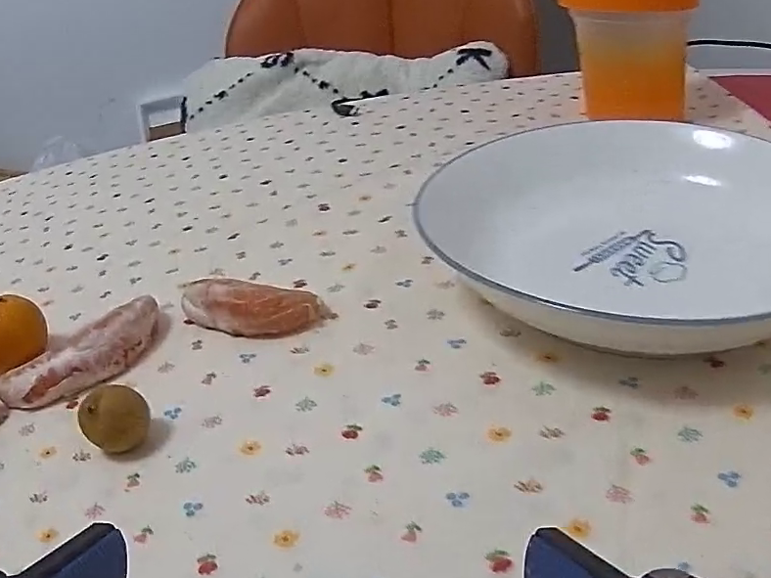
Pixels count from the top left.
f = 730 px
**Question:** If a text caption were centered exactly between the orange-lidded jar and the brownish-green fruit at column 114, row 417, on which side of the caption would the orange-lidded jar be: left or right?
**Answer:** right

**Question:** If the orange-lidded jar were knocked directly away from the brownish-green fruit at column 114, row 417, would it slide toward the right or left edge of the picture?
**Answer:** right

**Question:** With equal real widths, which would appear narrower in the image: the orange-lidded jar or the brownish-green fruit at column 114, row 417?
**Answer:** the orange-lidded jar

**Question:** Suppose the orange-lidded jar and the brownish-green fruit at column 114, row 417 traded spots. Would the orange-lidded jar then be farther from the camera than the brownish-green fruit at column 114, row 417?
**Answer:** no

